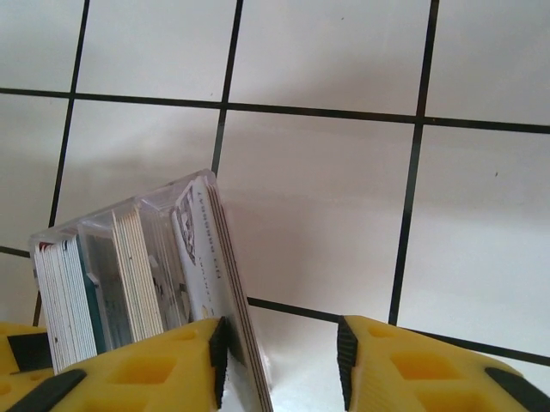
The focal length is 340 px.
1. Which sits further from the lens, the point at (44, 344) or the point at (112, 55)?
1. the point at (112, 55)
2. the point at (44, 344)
1.
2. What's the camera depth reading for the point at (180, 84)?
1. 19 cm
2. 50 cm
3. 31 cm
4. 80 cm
1.
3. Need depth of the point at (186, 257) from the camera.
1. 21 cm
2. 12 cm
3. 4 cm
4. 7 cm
2.
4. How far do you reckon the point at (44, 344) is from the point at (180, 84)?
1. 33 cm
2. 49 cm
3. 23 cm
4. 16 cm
4.
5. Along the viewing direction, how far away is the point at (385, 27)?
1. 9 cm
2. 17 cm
2.
